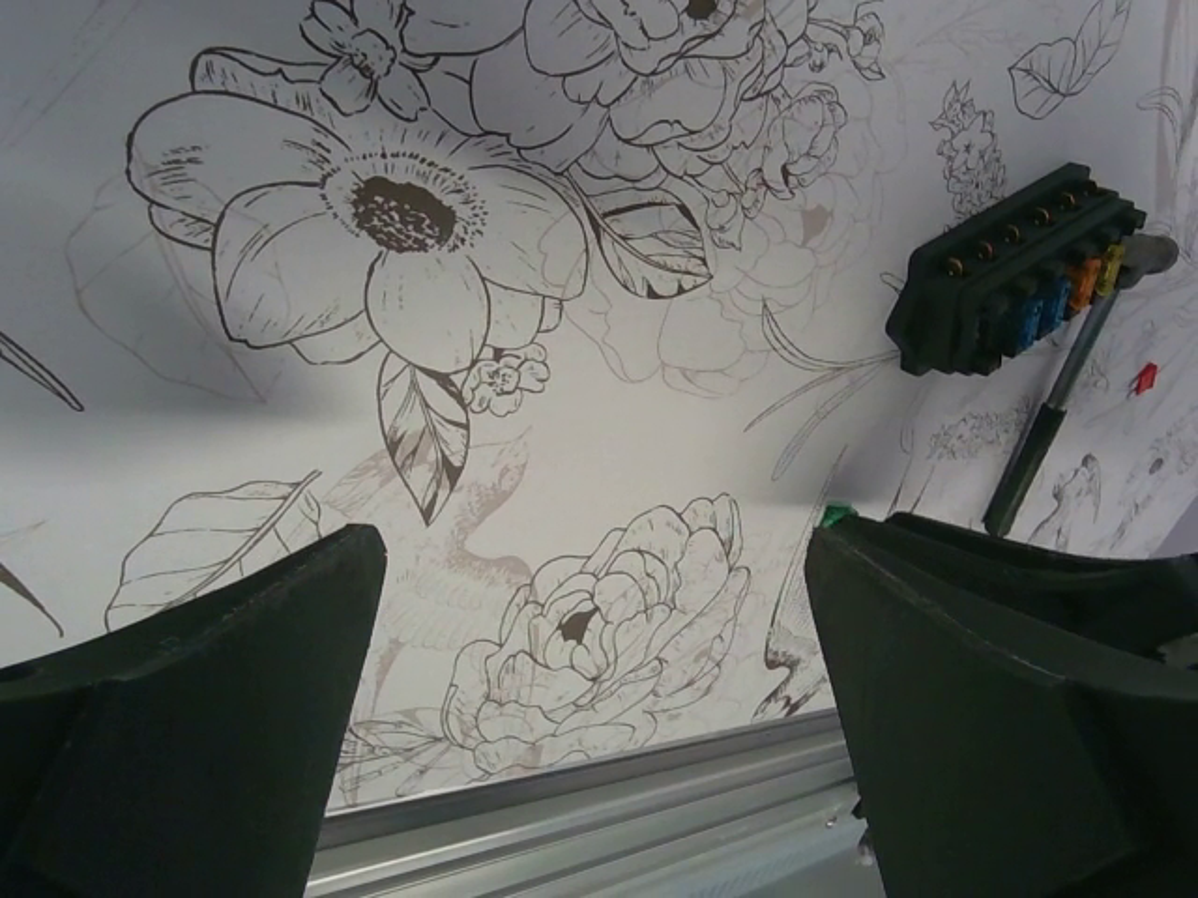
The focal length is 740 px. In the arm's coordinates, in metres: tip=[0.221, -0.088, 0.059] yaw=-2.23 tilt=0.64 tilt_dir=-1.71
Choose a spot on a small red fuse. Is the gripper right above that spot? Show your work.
Small red fuse: pixel (1146, 378)
Going straight down, the gripper lands at: (458, 420)
Gap right in the image ≈ 0.432 m
Gap up in the image ≈ -0.107 m, ignoring height (the point only appears above the landing spot because of the viewpoint)
Image right, in the arm's axes = (cos(yaw), sin(yaw)) = (cos(-2.23), sin(-2.23)) = (-0.612, -0.790)
Image up, in the arm's axes = (-sin(yaw), cos(yaw)) = (0.790, -0.612)
Move = gap right × image right + gap up × image up = 0.432 × (-0.612, -0.790) + (-0.107) × (0.790, -0.612) = (-0.349, -0.276) m
Goal = tip + move = (0.221, -0.088) + (-0.349, -0.276) = (-0.128, -0.364) m
Length of the move = √((-0.349)² + (-0.276)²) = 0.445 m
Lined up (within 0.02 m)? 0.445 ≥ 0.02, so no
